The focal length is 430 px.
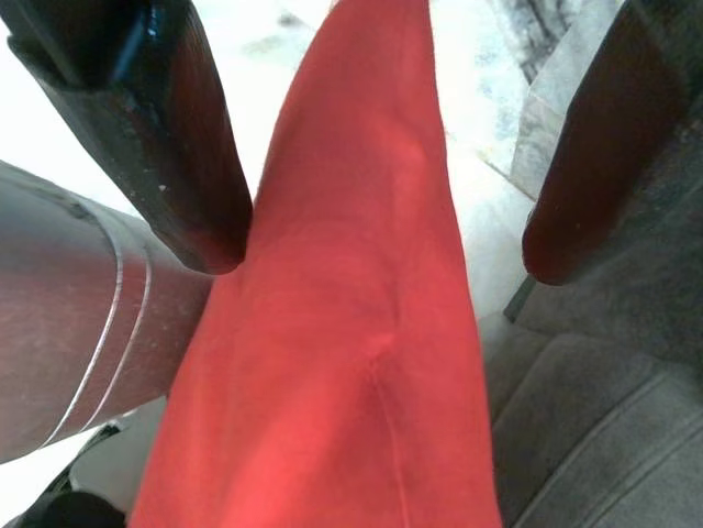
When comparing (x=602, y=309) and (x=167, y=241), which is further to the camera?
(x=602, y=309)

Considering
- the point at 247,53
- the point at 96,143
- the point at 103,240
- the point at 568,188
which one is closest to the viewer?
the point at 96,143

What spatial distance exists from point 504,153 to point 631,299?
36.4 cm

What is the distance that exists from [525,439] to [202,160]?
41.2 cm

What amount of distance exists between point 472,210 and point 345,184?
2.106 feet

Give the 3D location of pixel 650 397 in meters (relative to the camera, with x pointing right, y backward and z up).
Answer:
(0.222, -0.324, -0.096)

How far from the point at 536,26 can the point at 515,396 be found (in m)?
0.604

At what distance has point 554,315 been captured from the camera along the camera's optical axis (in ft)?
1.669

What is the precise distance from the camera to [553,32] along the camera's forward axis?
0.708m

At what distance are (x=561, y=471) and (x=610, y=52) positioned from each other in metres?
0.359

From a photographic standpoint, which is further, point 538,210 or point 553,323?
point 553,323

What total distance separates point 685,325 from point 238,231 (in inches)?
15.18

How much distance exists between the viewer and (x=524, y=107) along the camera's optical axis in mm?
705

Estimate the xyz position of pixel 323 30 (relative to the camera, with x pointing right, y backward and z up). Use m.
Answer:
(-0.010, -0.131, 0.073)

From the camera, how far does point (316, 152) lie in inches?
3.83

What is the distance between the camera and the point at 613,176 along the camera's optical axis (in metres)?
0.066

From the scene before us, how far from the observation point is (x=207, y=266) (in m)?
0.080

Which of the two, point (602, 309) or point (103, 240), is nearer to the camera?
point (103, 240)

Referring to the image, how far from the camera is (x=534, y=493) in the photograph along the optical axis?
35.2 cm

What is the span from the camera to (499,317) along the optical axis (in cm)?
70.9

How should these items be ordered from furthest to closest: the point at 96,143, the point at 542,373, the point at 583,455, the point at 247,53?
the point at 247,53, the point at 542,373, the point at 583,455, the point at 96,143

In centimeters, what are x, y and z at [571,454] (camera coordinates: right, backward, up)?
(17.2, -34.4, -14.7)

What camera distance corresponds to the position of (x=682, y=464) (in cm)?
29.7
